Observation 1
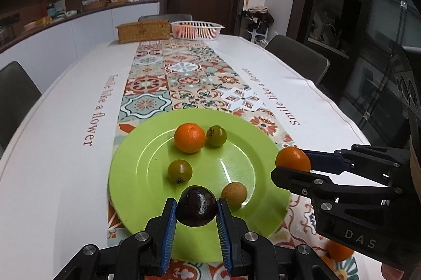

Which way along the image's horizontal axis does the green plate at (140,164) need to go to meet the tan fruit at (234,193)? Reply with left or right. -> right
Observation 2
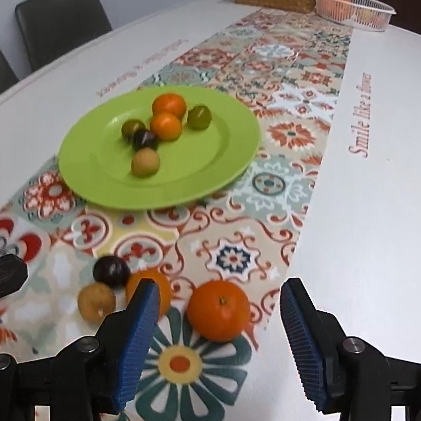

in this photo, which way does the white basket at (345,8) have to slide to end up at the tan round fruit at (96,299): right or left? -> left
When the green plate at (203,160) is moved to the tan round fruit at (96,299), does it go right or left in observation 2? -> left
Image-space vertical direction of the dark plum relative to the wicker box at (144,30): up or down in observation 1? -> down
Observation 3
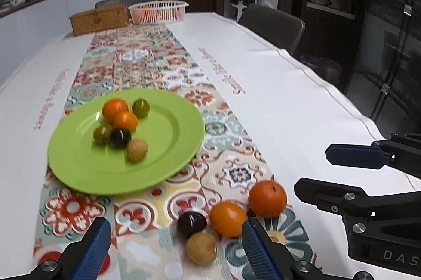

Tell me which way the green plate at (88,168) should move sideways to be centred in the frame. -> right
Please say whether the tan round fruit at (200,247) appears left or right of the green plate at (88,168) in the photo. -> right
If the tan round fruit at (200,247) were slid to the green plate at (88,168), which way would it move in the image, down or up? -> up
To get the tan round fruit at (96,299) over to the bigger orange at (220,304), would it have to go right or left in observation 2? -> right
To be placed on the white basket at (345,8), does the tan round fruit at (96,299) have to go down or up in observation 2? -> up
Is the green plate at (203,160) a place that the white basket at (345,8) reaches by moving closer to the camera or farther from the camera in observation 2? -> closer
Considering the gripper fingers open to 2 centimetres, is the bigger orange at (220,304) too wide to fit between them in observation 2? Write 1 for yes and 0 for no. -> 1
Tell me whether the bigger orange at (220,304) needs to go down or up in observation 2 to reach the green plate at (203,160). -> up
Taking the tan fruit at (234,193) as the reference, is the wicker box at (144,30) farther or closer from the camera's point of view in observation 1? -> farther
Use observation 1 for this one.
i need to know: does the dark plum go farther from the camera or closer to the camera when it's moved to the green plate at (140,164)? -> farther
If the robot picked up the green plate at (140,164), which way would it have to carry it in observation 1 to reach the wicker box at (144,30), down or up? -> up
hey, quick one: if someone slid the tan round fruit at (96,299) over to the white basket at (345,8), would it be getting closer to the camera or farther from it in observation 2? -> farther
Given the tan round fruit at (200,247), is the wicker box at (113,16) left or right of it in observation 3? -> left
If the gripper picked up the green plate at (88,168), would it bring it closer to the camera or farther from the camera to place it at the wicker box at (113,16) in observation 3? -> farther
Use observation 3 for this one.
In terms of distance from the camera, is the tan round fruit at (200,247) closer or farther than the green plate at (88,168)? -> closer
